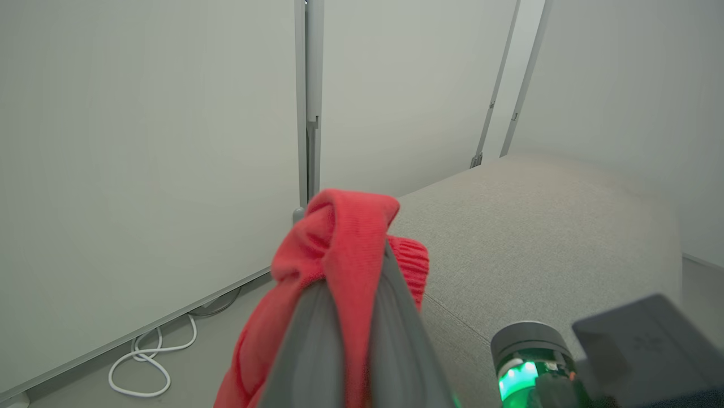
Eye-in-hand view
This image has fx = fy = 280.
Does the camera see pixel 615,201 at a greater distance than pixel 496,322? Yes
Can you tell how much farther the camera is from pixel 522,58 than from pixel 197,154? Approx. 0.660 m
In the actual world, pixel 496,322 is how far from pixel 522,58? Approx. 1.290 m
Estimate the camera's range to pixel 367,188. Approx. 0.996 m
